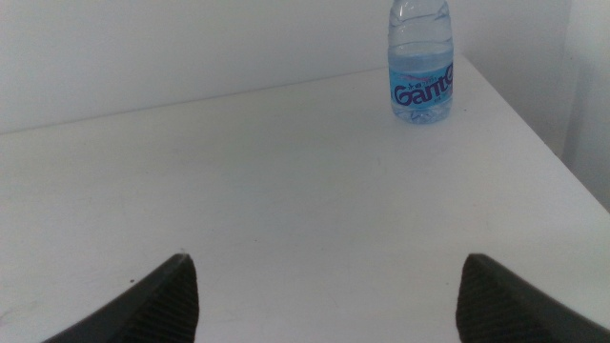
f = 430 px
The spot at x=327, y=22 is 7.3 cm above the table.
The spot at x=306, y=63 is 2.2 cm above the table.
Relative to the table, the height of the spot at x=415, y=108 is 2.3 cm.
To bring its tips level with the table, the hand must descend 14.6 cm.
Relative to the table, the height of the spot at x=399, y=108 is 2.1 cm.
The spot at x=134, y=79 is 3.9 cm above the table.
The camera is 23.8 cm above the table.
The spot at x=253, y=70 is 2.5 cm above the table.
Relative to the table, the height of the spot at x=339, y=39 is 4.8 cm.
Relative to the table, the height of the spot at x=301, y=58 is 3.0 cm.
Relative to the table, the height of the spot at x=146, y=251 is 0.0 cm.
